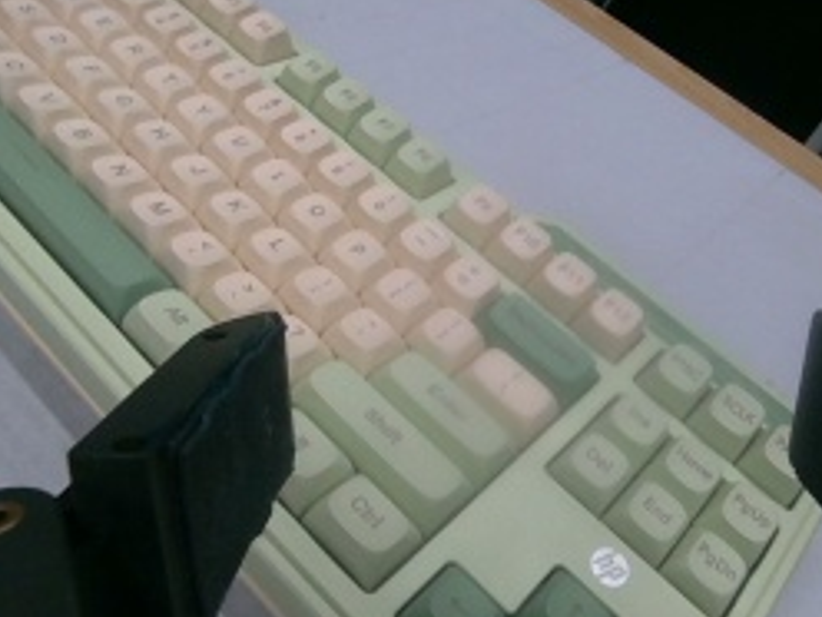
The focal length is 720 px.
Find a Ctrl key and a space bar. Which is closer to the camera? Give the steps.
Ctrl key: at (366, 535), depth ≈ 15.9 cm
Space bar: at (97, 257), depth ≈ 18.6 cm
Depths: 15.9 < 18.6
Answer: Ctrl key
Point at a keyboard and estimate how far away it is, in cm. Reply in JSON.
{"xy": [525, 555], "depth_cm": 17.5}
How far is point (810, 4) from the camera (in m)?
1.507
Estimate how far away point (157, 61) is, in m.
0.247
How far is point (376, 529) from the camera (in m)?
0.161
